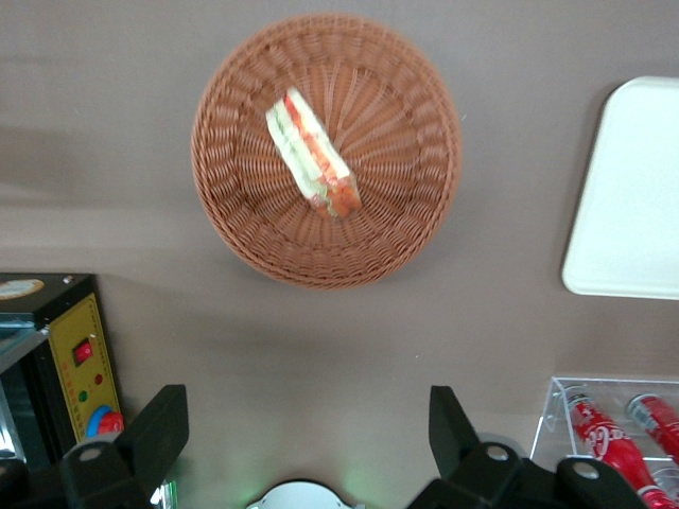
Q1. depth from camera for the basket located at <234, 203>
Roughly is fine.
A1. 49 centimetres

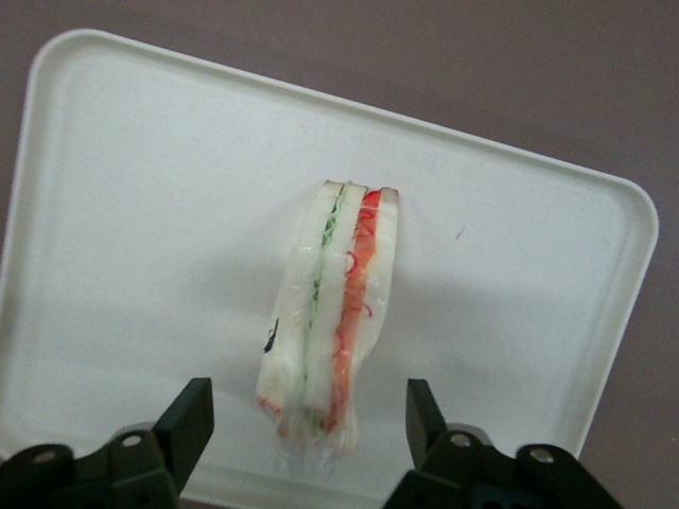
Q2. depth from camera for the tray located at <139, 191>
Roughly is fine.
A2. 25 centimetres

